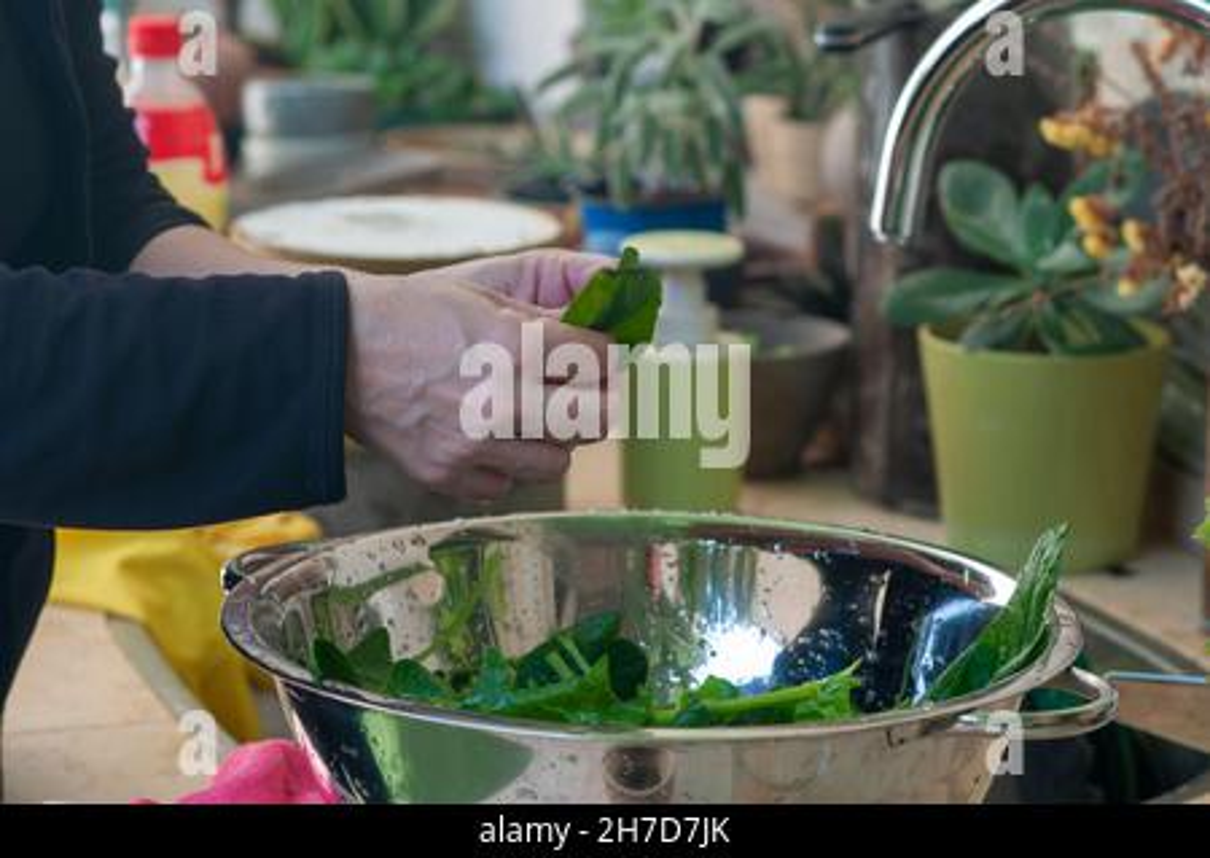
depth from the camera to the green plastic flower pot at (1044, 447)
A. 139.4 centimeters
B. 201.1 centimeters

B.

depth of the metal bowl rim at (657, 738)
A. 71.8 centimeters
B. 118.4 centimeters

B.

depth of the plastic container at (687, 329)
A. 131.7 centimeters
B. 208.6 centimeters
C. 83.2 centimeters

B.

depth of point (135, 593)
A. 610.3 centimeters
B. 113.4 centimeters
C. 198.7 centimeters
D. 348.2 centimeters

C.

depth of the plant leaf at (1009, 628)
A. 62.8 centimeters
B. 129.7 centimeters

B.

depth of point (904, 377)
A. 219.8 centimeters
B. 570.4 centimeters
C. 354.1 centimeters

A.

